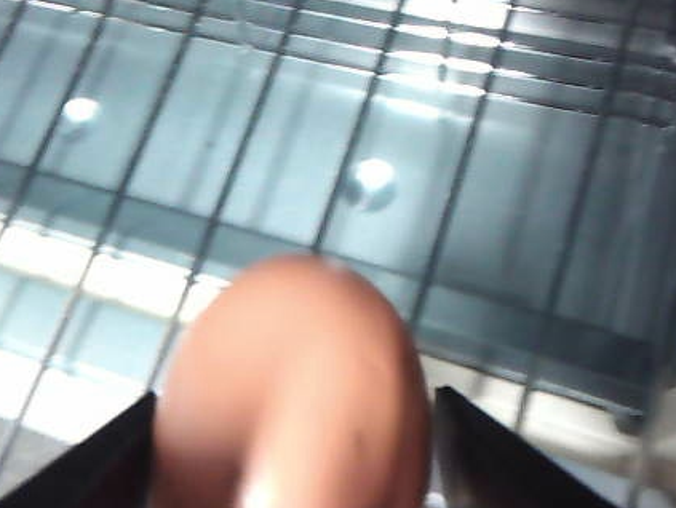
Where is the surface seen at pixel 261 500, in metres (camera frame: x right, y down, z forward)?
(-0.010, 0.033, 0.096)

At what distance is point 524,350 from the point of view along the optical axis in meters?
0.198

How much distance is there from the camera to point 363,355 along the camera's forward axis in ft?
0.347

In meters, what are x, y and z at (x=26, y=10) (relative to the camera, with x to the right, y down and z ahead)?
(-0.113, -0.089, 0.256)

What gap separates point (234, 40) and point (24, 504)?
0.191 meters

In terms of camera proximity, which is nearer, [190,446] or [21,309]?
[190,446]

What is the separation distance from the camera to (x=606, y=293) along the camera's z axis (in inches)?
8.05

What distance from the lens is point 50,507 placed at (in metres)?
0.082

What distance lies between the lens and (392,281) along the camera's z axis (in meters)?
0.211

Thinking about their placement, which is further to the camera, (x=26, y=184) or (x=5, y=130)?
(x=5, y=130)

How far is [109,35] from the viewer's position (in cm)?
25.2

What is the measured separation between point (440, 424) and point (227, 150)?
0.142m

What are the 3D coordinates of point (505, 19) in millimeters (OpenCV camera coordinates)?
(53, -74, 230)

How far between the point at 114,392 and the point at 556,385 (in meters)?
0.124

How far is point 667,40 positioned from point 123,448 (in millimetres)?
202

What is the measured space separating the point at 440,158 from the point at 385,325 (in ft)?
0.396

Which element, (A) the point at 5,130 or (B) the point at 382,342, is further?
(A) the point at 5,130

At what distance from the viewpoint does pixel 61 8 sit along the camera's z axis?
10.09 inches

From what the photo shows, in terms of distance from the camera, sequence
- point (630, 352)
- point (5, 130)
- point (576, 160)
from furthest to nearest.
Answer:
point (5, 130) > point (576, 160) > point (630, 352)

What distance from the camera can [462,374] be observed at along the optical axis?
0.197 m

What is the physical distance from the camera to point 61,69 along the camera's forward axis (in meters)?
0.248

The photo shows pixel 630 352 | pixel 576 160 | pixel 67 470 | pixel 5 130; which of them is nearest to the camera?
pixel 67 470

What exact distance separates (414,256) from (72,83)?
129mm
